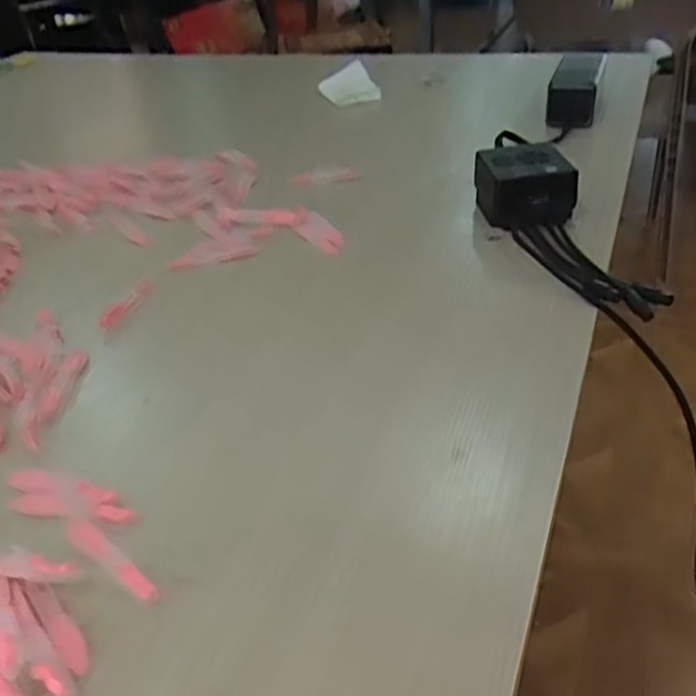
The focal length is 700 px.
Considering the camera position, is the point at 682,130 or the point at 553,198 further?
the point at 682,130

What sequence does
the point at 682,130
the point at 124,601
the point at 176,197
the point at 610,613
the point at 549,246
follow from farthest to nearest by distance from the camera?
1. the point at 682,130
2. the point at 610,613
3. the point at 176,197
4. the point at 549,246
5. the point at 124,601

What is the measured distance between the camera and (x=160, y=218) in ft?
2.340

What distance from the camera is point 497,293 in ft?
1.996

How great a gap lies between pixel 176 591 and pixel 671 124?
74.11 inches

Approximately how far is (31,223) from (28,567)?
48.4 cm

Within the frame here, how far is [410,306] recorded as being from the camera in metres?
0.617

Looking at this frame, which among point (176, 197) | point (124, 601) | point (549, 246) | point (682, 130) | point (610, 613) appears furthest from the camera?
point (682, 130)

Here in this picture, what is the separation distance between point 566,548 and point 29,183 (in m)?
0.957

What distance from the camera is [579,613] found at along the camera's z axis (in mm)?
1073

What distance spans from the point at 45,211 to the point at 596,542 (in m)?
0.949

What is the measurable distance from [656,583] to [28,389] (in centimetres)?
96.1

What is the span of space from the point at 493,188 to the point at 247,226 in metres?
0.234

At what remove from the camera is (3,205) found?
77.3 centimetres

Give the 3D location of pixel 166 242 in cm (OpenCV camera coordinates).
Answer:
(-17.5, -10.2, 67.8)

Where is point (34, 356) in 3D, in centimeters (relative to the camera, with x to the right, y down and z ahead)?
(-23.2, 0.6, 51.9)

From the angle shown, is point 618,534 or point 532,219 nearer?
point 532,219

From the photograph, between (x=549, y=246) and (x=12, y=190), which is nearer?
(x=549, y=246)

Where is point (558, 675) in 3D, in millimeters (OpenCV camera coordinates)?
(300, 468, 1001)

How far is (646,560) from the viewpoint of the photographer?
1097mm

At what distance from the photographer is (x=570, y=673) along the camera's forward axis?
100.0 cm

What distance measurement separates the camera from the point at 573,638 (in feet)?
3.427

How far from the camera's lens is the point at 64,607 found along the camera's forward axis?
0.344m
